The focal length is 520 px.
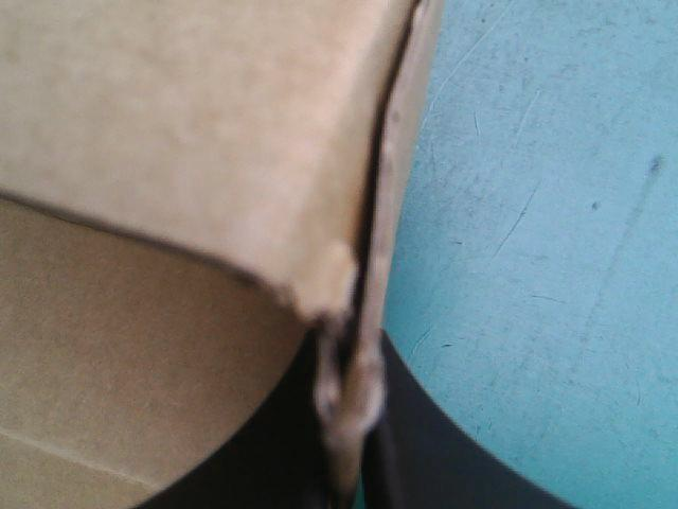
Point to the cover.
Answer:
[201,117]

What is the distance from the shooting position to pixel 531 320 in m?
0.28

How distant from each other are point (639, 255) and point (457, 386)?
0.12 meters

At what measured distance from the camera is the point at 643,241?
0.906 feet

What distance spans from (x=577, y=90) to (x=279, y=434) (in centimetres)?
26.5

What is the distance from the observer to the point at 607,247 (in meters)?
0.28

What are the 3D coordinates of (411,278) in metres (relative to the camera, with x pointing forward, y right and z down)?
(0.285, 0.040, 0.026)

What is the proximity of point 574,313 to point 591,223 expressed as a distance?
0.05 meters

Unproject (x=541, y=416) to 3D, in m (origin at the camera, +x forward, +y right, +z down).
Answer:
(0.279, 0.108, 0.098)

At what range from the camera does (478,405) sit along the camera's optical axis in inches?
11.07

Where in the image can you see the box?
[160, 127]

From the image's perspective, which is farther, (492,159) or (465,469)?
(492,159)

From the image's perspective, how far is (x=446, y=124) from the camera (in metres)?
0.28

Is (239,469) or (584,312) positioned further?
(584,312)

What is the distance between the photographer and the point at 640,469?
10.84 inches

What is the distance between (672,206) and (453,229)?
11.2 centimetres

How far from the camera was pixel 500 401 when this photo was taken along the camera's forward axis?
0.920 feet

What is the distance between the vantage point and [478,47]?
284 millimetres
